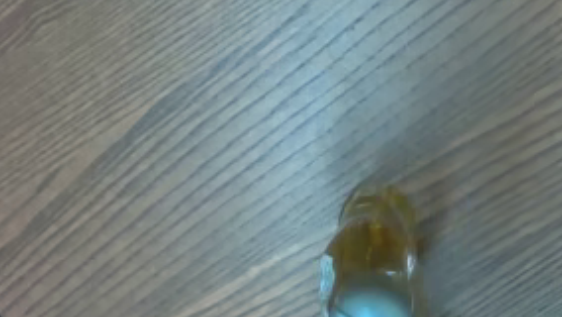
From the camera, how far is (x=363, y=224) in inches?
12.02

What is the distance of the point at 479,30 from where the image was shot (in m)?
0.370

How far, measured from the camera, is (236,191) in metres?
0.406

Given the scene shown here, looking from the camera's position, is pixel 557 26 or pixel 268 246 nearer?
pixel 557 26

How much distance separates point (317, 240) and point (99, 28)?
19.0cm

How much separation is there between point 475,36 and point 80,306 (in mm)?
301

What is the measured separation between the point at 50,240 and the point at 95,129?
78 millimetres

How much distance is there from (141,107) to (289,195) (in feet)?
0.355

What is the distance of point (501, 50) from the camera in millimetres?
369

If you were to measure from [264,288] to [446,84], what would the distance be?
0.553 feet

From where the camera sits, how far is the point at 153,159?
413 mm

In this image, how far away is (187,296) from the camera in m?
0.418

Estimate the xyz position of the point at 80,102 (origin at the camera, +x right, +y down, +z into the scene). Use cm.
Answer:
(-12.6, -3.6, 41.7)

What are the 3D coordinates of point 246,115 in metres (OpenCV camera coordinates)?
(-0.020, -0.027, 0.400)

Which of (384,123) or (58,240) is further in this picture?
(58,240)

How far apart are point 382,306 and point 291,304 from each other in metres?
0.181

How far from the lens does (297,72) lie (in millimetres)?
392

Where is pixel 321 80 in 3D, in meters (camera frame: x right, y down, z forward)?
(0.025, -0.048, 0.390)

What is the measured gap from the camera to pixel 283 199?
0.401 metres

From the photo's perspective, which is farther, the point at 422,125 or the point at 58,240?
the point at 58,240

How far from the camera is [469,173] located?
380 mm
